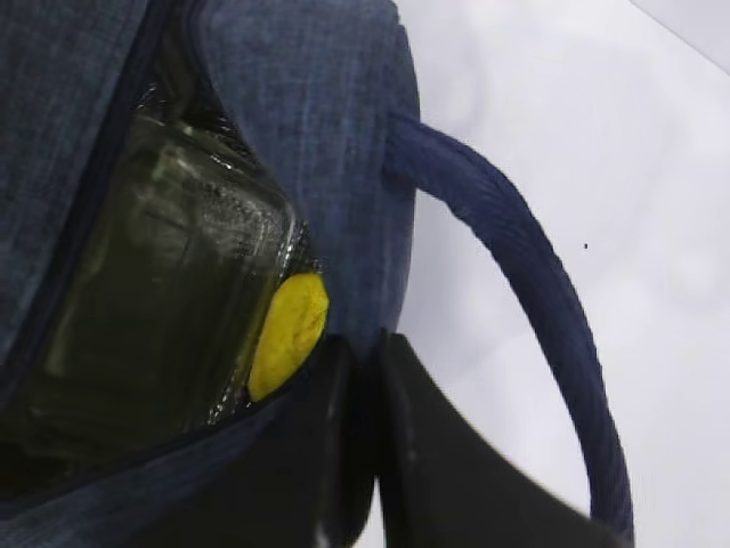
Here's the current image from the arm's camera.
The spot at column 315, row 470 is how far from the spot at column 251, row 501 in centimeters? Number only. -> 1.0
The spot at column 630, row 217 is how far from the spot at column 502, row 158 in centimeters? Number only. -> 9.9
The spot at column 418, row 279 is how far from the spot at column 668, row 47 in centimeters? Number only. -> 24.6
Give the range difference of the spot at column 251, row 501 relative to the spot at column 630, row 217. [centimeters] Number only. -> -31.4
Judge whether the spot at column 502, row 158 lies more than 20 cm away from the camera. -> Yes.
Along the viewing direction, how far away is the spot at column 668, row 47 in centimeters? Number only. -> 39.4
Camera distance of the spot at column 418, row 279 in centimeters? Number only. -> 34.2
